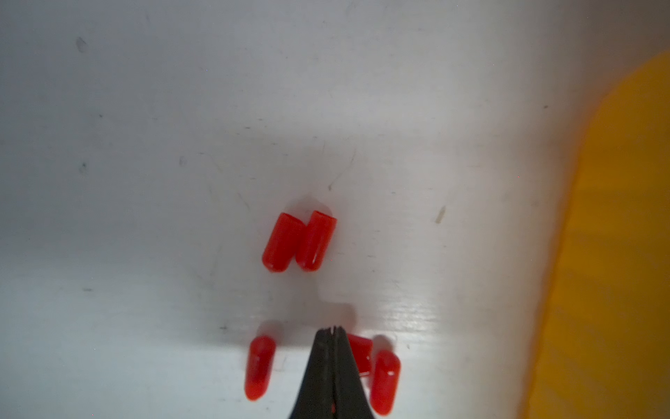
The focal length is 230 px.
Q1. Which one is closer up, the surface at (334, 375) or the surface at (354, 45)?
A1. surface at (334, 375)

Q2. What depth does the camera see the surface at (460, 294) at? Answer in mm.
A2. 108

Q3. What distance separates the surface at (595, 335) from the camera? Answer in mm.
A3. 83

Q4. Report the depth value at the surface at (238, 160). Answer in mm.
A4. 103

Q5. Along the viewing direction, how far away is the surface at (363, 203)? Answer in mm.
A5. 104

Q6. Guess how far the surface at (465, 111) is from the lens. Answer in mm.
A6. 100

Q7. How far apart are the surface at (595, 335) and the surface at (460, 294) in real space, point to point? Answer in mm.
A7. 43

